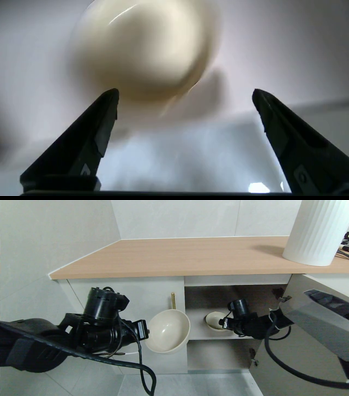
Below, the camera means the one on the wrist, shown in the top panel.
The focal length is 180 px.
What is the direct line distance between pixel <265, 162> and pixel <223, 141>? In millimetres, please. Answer: 133
Give an estimate of the distance between pixel <250, 134> and pixel <187, 172>. In millimetres, please. Answer: 235
Is it more than 1100 millimetres from the camera to pixel <133, 152>? Answer: Nope
So how far away from us is pixel <223, 141> in this picture? In millimetres, please. Answer: 579
